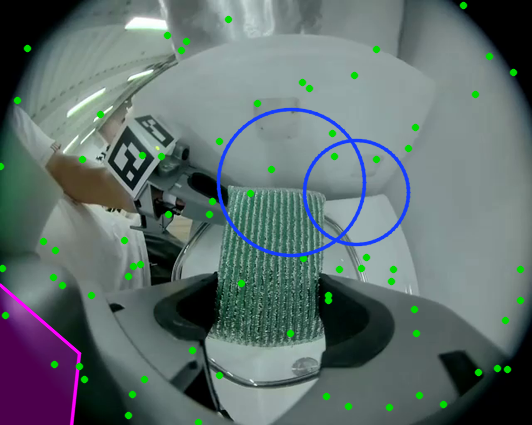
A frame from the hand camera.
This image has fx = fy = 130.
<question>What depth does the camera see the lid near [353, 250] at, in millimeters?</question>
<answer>169 millimeters</answer>
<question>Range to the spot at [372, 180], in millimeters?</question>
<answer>229 millimeters</answer>
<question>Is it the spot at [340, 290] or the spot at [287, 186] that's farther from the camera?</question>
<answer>The spot at [287, 186]</answer>
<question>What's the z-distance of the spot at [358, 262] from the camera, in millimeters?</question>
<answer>160 millimeters</answer>
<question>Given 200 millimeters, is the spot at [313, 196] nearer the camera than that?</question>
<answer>Yes</answer>
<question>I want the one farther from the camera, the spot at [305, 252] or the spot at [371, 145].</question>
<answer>The spot at [371, 145]</answer>
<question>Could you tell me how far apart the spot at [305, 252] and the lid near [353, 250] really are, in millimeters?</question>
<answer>142 millimeters</answer>
